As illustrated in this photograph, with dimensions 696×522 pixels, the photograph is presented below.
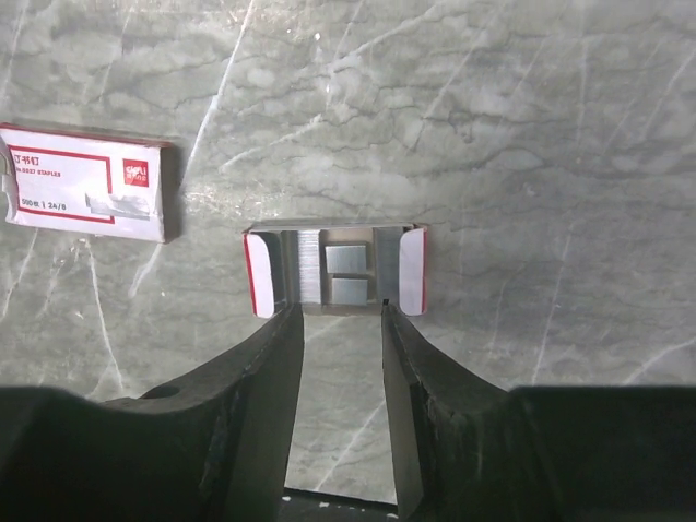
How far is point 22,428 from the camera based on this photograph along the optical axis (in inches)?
1.30

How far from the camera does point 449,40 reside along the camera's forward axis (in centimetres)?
15.1

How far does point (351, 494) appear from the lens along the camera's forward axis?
9.17 inches

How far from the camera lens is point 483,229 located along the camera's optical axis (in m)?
0.175

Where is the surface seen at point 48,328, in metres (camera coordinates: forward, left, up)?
(0.211, 0.146, -0.033)

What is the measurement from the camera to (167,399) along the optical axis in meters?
0.069

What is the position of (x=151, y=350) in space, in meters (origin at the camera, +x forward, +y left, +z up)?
(0.210, 0.096, -0.043)

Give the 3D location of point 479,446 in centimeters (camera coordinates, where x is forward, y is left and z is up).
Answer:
(4.4, -1.4, -1.9)

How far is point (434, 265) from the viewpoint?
182 millimetres

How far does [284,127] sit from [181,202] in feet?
0.180

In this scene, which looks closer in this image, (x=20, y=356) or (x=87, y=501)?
(x=87, y=501)

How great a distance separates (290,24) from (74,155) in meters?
0.097

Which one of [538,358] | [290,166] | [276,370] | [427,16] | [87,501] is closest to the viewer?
[87,501]

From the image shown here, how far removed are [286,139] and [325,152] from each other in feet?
0.052

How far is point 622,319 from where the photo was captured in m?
0.183

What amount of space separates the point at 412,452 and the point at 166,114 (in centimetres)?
15.6

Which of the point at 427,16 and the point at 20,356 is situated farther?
the point at 20,356

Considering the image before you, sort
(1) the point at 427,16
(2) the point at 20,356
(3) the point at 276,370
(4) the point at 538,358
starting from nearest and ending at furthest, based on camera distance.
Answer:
(3) the point at 276,370
(1) the point at 427,16
(4) the point at 538,358
(2) the point at 20,356

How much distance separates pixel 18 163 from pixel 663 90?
0.246m

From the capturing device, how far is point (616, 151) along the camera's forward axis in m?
0.160

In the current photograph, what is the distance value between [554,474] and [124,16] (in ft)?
0.631

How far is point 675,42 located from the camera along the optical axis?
145 millimetres
